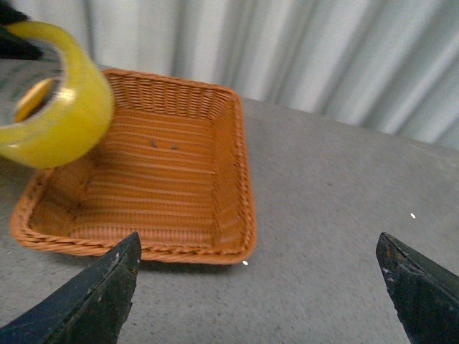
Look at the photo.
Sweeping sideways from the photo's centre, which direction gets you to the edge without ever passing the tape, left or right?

right

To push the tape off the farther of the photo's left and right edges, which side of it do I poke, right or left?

left

